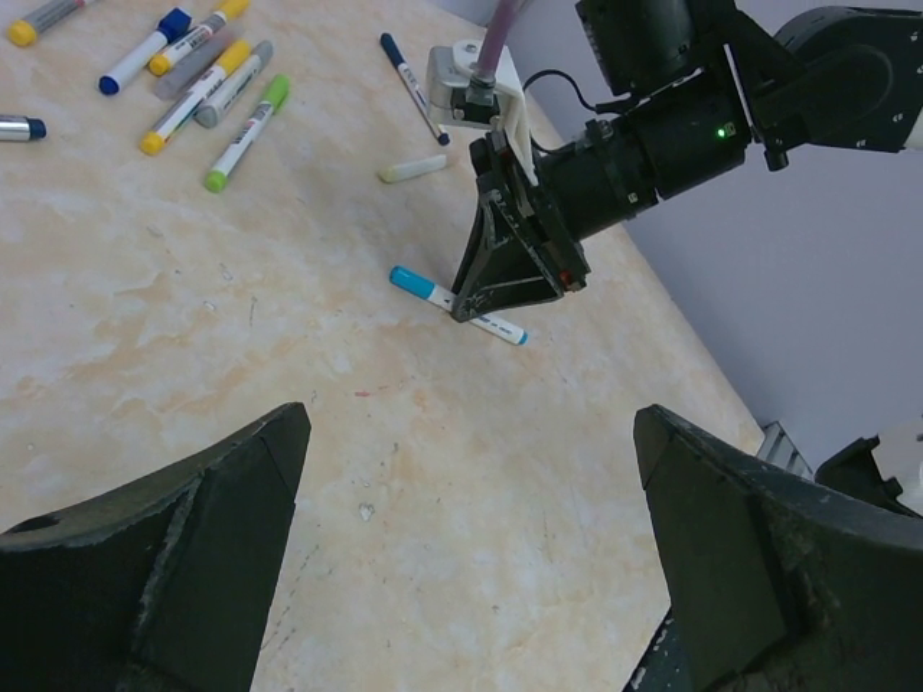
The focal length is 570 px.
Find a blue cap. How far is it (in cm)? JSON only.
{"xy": [405, 280], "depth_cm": 38.5}
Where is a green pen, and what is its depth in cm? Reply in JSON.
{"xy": [277, 92], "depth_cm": 39.7}
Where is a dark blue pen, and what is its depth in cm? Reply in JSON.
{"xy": [390, 43], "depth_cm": 57.0}
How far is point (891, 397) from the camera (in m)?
0.68
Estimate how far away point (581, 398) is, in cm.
47.0
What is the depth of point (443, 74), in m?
0.27
